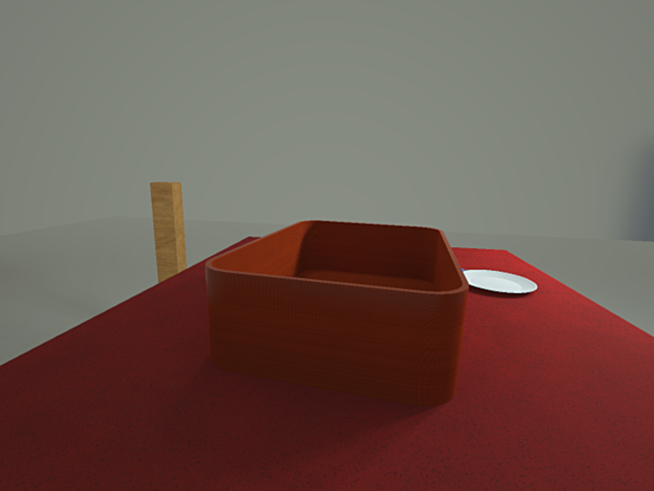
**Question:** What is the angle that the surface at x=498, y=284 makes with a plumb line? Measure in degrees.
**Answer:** 90 degrees

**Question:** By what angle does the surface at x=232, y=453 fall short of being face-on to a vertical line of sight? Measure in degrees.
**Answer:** 0 degrees

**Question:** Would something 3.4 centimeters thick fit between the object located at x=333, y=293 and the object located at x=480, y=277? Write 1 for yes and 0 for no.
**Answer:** 1

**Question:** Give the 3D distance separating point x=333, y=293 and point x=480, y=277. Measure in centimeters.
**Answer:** 48.9 centimeters

